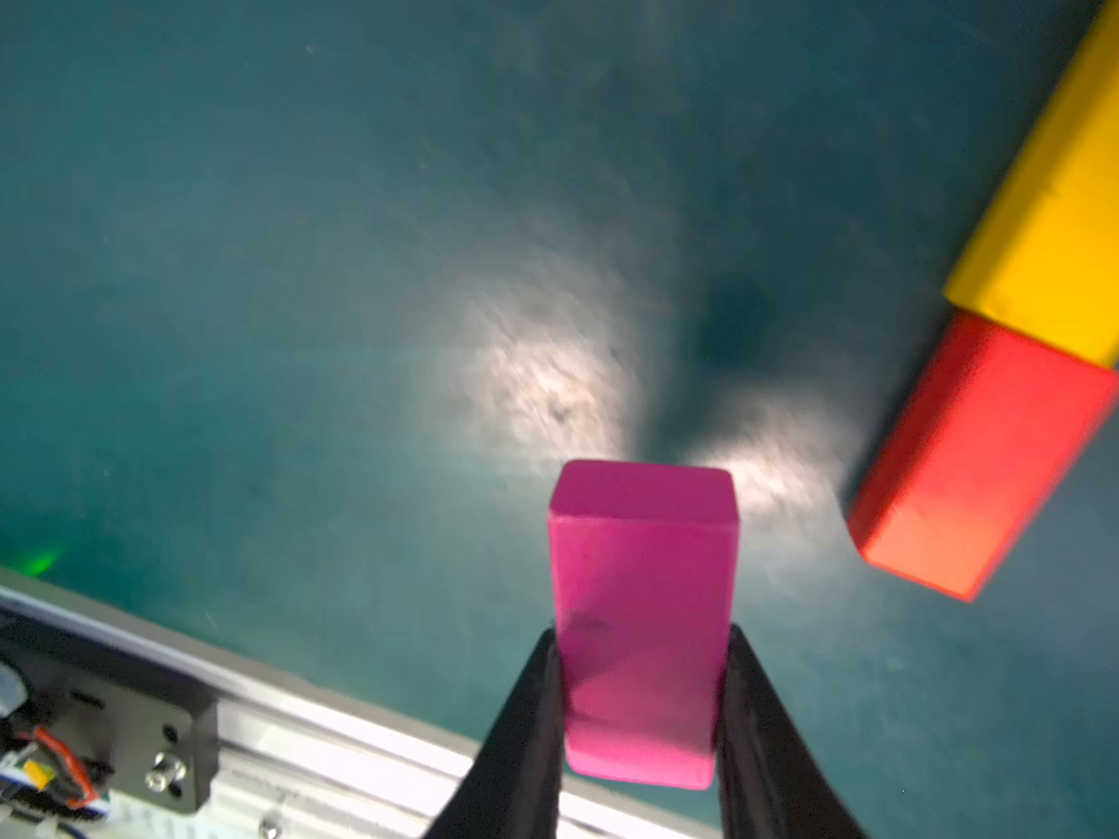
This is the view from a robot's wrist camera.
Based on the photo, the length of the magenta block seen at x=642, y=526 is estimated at 60 mm.
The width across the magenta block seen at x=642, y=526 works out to 28 mm.
